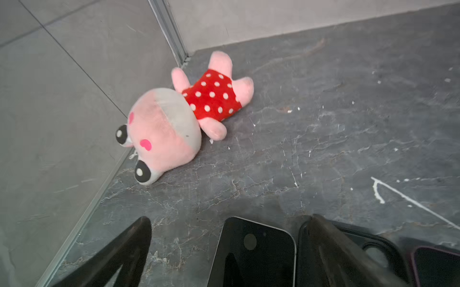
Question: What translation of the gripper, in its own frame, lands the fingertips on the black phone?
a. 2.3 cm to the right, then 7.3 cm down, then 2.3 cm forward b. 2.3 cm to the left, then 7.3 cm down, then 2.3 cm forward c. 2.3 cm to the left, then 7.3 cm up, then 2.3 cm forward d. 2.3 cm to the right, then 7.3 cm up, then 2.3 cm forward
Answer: a

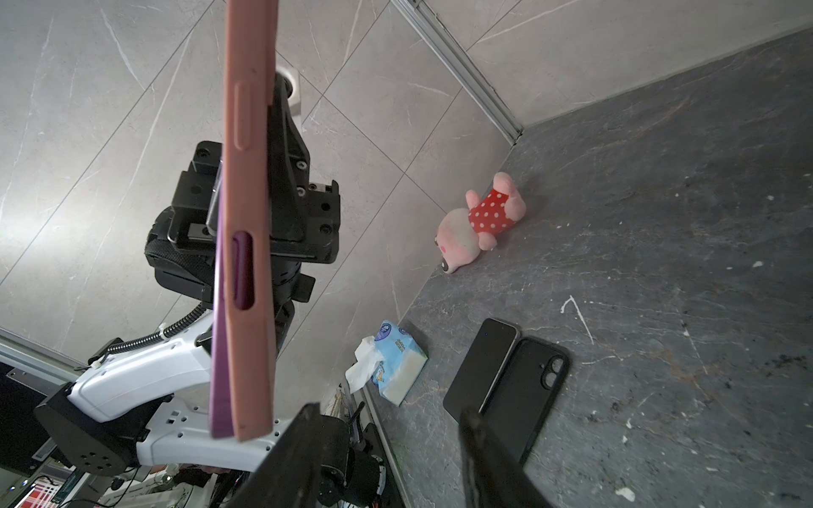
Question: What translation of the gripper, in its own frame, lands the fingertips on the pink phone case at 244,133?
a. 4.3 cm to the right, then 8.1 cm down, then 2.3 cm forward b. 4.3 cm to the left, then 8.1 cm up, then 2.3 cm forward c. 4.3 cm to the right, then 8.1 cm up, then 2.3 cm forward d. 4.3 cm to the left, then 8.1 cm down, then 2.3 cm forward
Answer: b

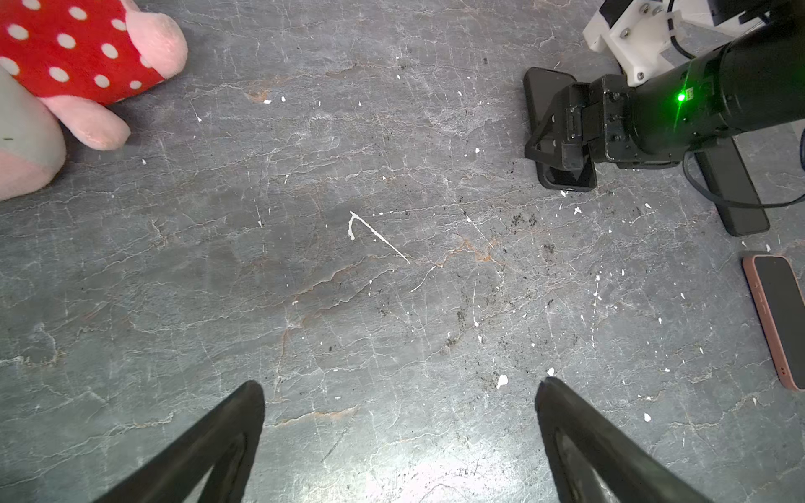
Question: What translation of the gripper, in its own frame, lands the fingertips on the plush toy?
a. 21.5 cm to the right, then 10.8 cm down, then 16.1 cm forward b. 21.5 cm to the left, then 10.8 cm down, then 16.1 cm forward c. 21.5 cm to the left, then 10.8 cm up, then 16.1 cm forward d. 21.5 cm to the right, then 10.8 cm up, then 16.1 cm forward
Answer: c

